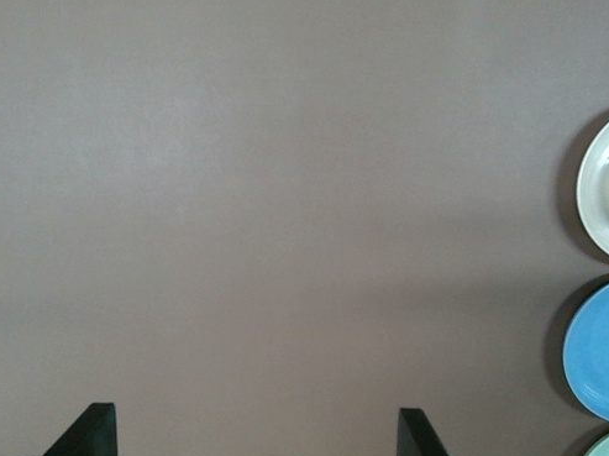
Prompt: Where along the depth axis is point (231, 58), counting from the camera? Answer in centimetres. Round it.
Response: 57

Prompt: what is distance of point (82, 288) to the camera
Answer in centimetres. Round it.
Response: 59

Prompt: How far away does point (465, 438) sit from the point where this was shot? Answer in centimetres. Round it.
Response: 62

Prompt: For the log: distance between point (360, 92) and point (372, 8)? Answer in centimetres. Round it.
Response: 9

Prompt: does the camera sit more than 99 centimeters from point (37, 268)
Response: no

